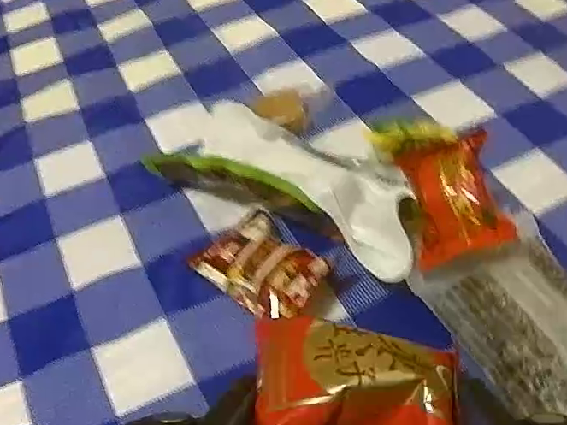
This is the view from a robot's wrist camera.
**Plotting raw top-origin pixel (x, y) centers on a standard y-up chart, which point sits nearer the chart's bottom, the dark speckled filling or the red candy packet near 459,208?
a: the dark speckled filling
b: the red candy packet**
b

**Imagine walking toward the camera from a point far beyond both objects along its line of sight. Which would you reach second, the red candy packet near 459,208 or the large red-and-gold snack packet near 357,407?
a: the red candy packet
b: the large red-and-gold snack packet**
b

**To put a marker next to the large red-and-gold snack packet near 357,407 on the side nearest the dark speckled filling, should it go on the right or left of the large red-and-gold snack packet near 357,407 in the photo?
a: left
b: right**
b

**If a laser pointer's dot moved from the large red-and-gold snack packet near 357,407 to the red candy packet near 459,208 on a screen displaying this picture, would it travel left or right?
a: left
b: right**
b

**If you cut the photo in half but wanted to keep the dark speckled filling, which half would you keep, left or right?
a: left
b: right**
b

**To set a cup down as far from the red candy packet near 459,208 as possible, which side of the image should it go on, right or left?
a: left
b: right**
a

